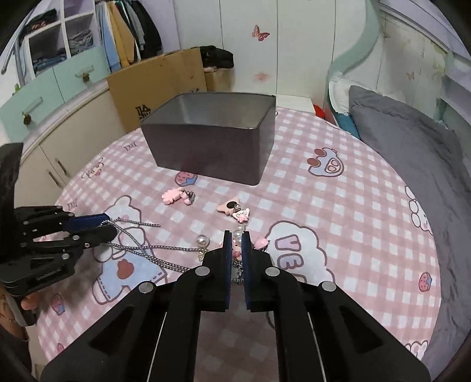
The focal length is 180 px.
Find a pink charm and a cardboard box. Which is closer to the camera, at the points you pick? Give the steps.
Pink charm: at (172, 195), depth ≈ 18.3 cm
Cardboard box: at (139, 88), depth ≈ 68.0 cm
Depths: 18.3 < 68.0
Closer: pink charm
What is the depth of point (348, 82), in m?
0.91
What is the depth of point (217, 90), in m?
1.04
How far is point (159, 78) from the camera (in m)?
0.63
